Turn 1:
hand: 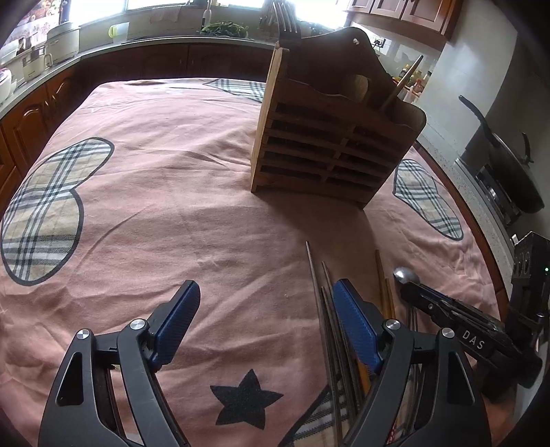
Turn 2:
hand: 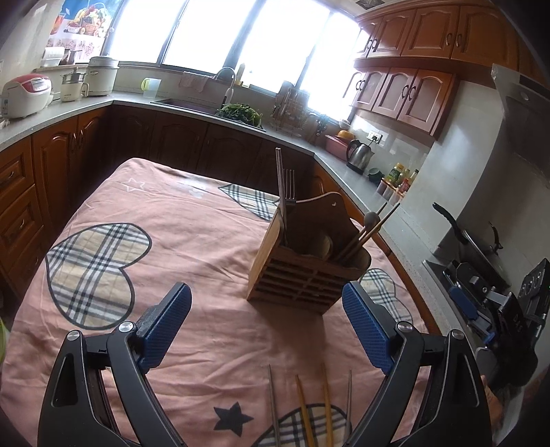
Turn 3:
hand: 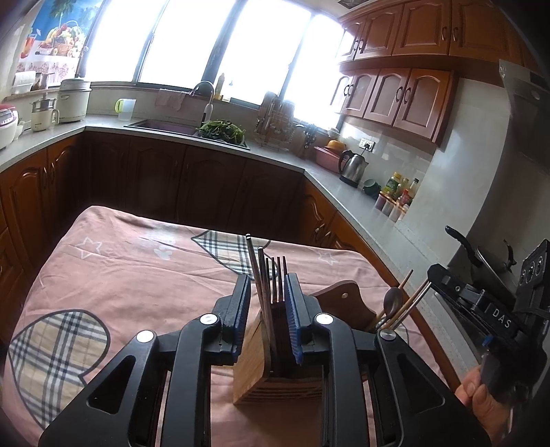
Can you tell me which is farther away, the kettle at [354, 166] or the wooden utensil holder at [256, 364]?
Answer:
The kettle
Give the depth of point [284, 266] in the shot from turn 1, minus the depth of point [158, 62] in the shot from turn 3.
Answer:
-1083 mm
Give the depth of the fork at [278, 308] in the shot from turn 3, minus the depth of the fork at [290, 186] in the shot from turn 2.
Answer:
-116 mm
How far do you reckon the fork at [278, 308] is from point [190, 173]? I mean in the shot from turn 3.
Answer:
1118 mm
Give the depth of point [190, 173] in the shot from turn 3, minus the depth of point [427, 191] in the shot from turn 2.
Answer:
349 mm
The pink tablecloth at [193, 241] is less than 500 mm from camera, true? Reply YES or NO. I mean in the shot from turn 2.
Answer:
YES
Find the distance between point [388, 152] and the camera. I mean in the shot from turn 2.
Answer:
1341 mm
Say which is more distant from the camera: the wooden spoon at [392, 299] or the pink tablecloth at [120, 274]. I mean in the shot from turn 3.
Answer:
The pink tablecloth
